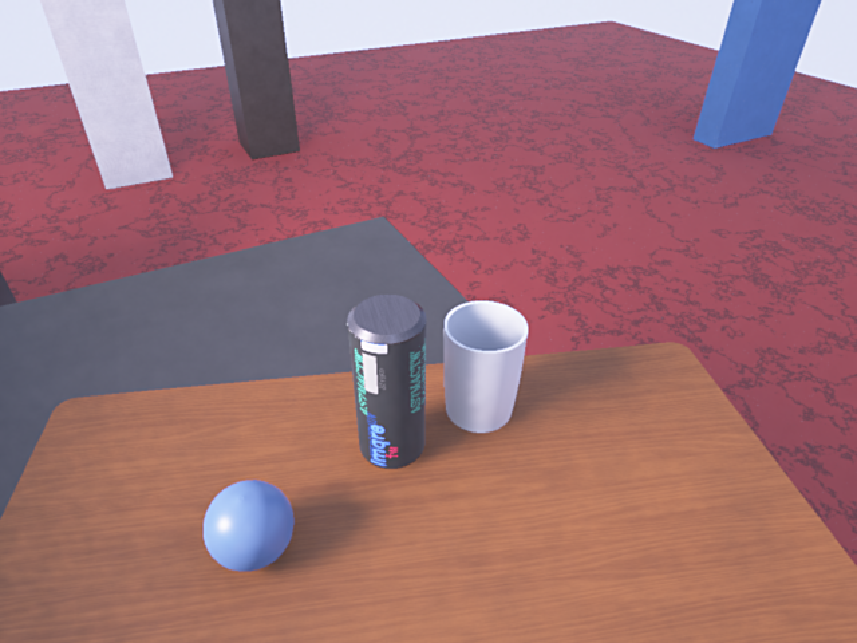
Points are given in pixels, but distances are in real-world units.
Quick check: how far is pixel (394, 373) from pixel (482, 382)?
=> 8.6 cm
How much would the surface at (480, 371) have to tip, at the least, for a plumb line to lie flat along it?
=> 1°
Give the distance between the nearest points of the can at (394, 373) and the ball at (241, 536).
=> 7.2 cm
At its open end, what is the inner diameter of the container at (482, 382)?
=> 6.0 cm
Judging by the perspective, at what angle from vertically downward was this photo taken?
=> 52°
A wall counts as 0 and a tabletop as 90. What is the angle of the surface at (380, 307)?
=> 90°
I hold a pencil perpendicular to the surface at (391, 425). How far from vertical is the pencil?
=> 90°
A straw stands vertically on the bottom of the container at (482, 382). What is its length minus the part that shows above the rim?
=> 8.6 cm
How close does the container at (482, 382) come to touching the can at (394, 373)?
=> 2.6 cm
